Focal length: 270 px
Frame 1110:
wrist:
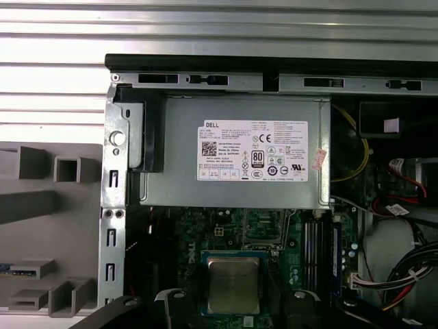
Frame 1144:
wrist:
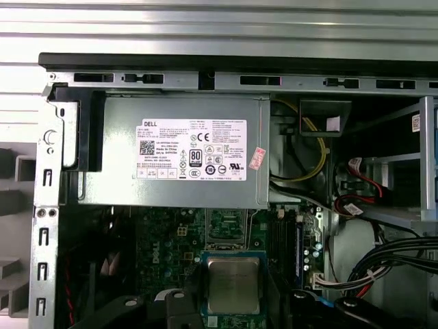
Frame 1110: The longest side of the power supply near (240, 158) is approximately 12 cm.
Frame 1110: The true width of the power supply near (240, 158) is 8 cm.
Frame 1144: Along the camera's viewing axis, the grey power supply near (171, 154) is 19 cm out.
